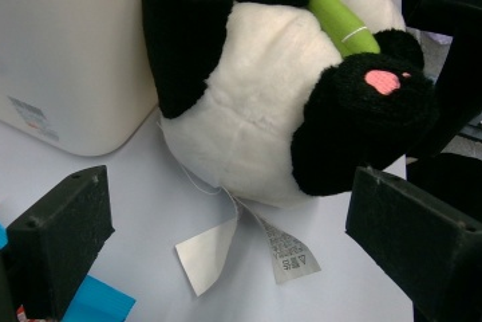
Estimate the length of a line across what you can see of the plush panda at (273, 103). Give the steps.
Actual size ≈ 12.9 cm
Opposite edges: (159, 103), (433, 103)
Size in pixels = 433 − 159 = 274 px
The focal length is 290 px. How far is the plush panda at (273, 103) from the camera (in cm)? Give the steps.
Depth = focal length × actual size ÷ size in pixels = 290 × 12.9 ÷ 274 = 13.7 cm
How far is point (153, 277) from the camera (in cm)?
18.7
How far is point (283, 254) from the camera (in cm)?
19.8
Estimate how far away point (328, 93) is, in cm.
12.5
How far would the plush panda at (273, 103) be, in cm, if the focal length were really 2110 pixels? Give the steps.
Depth = focal length × actual size ÷ size in pixels = 2110 × 12.9 ÷ 274 = 99.3 cm
